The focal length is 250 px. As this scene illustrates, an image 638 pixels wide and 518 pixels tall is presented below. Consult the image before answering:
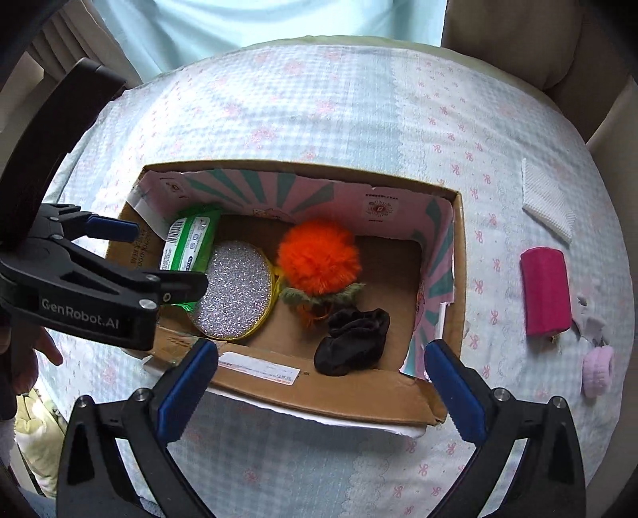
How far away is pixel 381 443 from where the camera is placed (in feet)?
0.648

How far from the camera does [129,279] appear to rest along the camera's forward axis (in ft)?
0.267

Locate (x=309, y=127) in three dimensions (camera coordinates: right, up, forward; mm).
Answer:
(-15, 208, 309)

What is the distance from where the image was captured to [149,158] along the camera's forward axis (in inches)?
13.75

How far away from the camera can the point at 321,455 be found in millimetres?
200

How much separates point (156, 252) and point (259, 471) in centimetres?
28.0

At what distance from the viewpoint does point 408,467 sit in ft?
0.603

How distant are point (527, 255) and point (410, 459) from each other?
26.0 cm

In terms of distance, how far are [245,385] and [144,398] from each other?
0.088 m

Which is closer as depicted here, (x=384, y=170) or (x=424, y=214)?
(x=424, y=214)

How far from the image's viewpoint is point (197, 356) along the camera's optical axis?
0.310ft

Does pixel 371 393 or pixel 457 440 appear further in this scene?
pixel 457 440

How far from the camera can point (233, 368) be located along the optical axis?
16.4cm

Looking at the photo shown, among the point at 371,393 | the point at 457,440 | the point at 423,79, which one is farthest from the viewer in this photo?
the point at 423,79

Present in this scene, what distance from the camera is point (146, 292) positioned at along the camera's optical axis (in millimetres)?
89

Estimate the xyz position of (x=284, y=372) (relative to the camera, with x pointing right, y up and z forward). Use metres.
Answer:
(-0.027, -0.076, 0.175)

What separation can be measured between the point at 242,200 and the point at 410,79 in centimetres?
37.8
